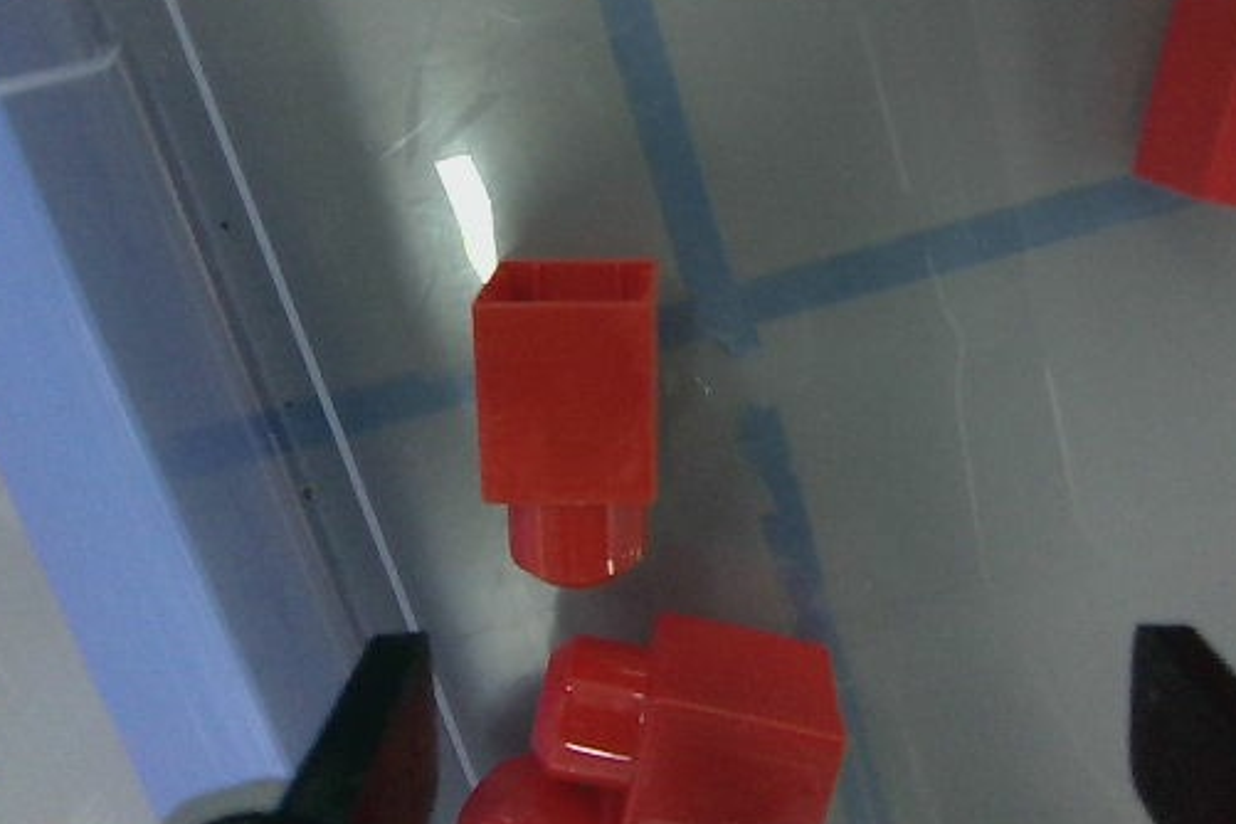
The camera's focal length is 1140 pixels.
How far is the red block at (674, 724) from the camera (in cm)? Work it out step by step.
True size ~ 5.8 cm
Endpoints: (536, 724), (842, 724)
Apparent size = 842 - 536 = 306 px
Distance from the camera = focal length * true size / apparent size = 1140 * 5.8 / 306 = 21.6 cm
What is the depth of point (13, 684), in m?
0.155
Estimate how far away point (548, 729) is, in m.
0.217
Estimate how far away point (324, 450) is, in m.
0.234
